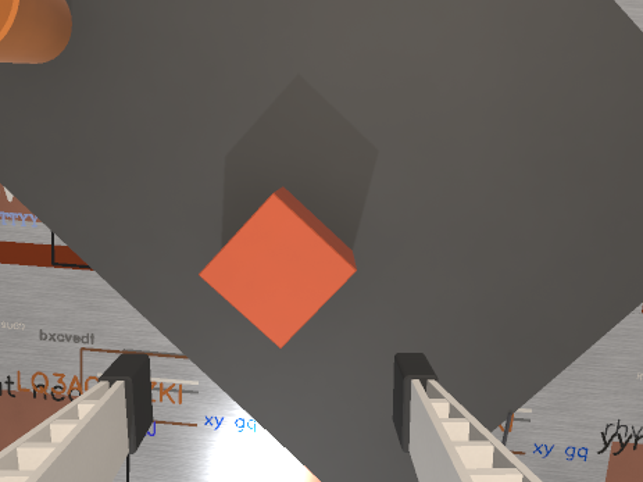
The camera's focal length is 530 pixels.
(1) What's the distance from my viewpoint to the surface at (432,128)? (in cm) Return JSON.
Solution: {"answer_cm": 34.1}
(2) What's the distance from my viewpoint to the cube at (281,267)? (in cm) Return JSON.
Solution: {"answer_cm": 29.3}
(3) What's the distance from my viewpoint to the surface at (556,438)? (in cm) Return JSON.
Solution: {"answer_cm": 37.3}
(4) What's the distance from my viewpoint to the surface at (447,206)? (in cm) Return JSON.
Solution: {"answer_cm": 34.9}
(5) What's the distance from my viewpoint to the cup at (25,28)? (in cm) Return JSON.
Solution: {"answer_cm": 27.7}
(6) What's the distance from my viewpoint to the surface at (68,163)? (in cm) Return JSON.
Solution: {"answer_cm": 34.9}
